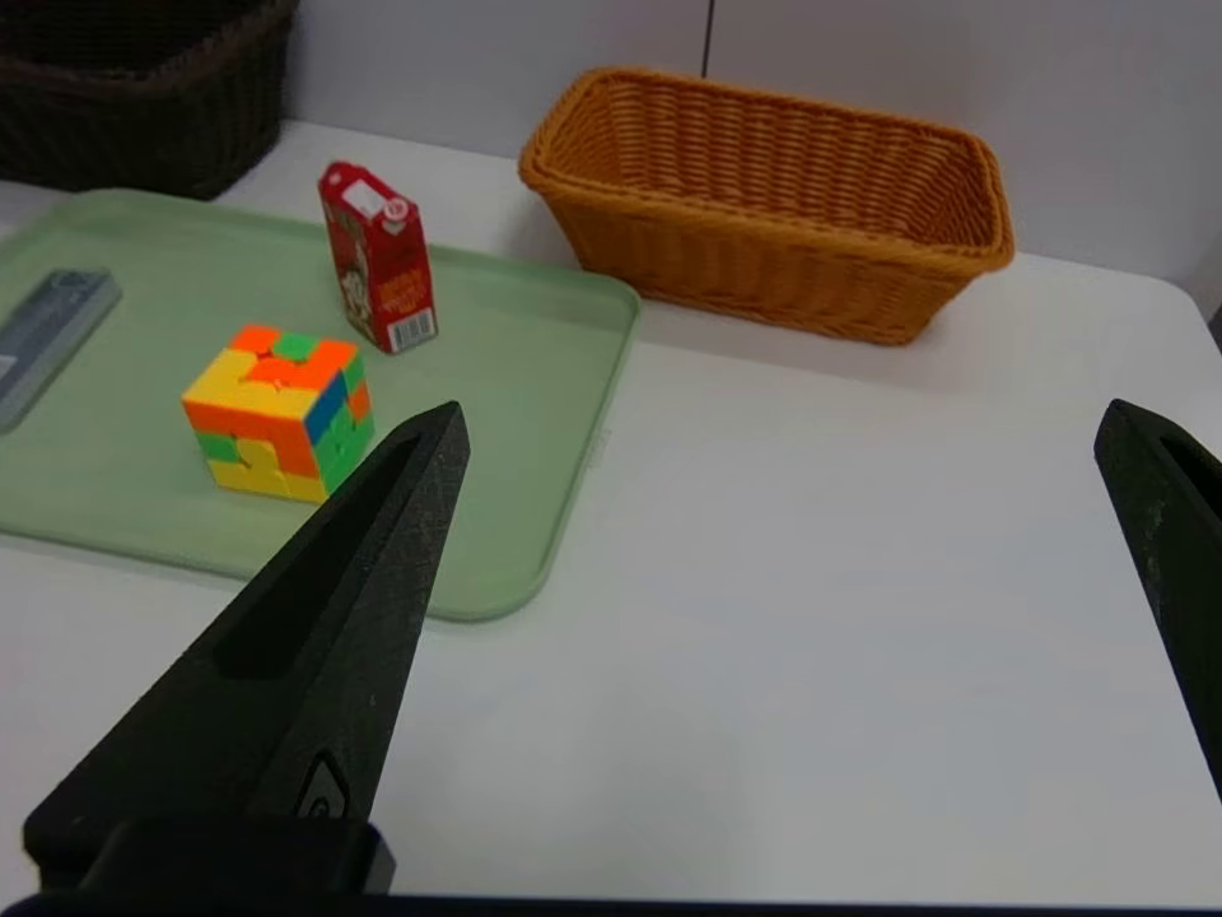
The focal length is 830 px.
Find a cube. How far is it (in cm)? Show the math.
Location: (280, 412)
Edge pixels: (182, 396), (373, 430)
Span in pixels = √((373 - 182)² + (430 - 396)²) = 194 px
True span ≈ 8.3 cm
Depth = focal length · true span / span in pixels = 830 · 8.3 / 194 = 35.5 cm
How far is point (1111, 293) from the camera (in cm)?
62.3
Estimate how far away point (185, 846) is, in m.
0.056
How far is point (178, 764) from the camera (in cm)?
6.3
